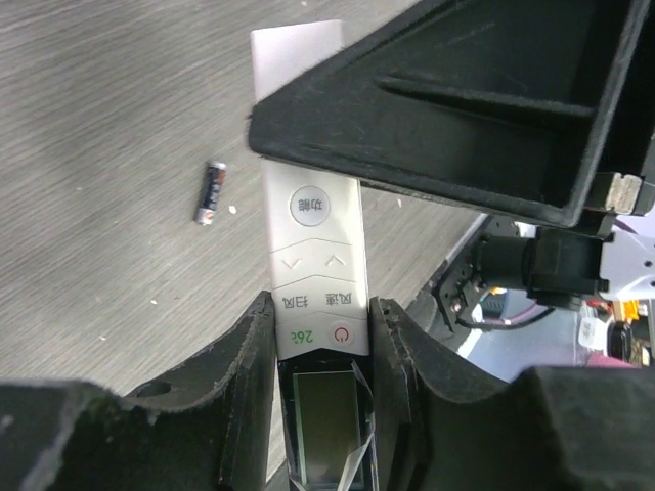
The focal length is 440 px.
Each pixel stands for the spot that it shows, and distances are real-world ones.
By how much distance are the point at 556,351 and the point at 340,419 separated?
0.738 m

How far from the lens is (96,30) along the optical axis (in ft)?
0.811

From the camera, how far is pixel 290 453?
0.134 m

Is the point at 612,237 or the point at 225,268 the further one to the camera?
the point at 612,237

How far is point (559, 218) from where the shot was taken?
0.093 m

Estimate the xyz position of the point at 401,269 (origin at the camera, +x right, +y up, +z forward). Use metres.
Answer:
(0.075, -0.024, 0.446)

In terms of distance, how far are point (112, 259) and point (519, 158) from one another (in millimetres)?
233

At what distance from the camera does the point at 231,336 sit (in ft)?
0.333

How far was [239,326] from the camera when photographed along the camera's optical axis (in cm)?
10.8

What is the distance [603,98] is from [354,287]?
77mm

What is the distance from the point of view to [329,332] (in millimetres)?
131

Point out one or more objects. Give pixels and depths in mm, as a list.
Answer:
- dark grey battery [210, 192]: 290 mm

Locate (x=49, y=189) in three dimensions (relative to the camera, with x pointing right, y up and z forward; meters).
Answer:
(-0.147, 0.030, 0.236)

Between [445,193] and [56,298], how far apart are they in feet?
0.740

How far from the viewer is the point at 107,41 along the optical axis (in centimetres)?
25.2

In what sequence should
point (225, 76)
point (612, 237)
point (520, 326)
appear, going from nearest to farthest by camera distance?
point (225, 76) < point (612, 237) < point (520, 326)

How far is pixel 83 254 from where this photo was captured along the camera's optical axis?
249 millimetres

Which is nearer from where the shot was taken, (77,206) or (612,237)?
(77,206)
